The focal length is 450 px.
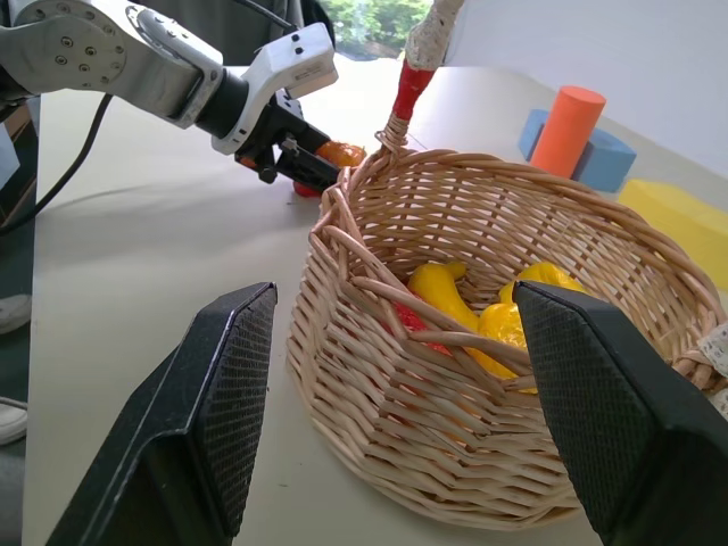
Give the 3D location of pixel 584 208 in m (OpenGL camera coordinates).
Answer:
(0.137, 0.039, -0.272)

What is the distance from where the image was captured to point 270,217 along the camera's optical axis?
0.36 m

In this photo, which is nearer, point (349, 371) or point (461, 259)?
point (349, 371)

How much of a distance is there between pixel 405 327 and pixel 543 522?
0.11 meters

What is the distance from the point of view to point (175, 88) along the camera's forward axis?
0.963 feet

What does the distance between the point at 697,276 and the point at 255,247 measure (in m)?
0.27

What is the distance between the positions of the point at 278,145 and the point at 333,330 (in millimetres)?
215

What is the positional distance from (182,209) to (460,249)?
0.714 ft

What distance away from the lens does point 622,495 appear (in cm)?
6.2

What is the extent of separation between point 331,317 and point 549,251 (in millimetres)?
178

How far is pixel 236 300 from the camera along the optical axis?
0.08 meters

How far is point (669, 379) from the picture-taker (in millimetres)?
61

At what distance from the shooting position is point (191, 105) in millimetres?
302

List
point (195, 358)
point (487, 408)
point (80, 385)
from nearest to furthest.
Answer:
1. point (195, 358)
2. point (487, 408)
3. point (80, 385)

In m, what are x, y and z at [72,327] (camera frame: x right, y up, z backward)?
(-0.164, -0.031, -0.255)

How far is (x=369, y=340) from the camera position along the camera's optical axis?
0.17 metres

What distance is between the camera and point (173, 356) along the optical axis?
0.07m

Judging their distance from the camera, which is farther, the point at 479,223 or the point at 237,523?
the point at 479,223

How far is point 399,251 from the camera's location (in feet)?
0.98

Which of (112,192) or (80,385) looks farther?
(112,192)

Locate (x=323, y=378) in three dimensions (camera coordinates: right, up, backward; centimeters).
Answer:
(-1.5, -4.7, -19.8)

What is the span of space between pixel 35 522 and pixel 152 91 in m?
0.24

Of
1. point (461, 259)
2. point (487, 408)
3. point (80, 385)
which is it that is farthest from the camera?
point (461, 259)
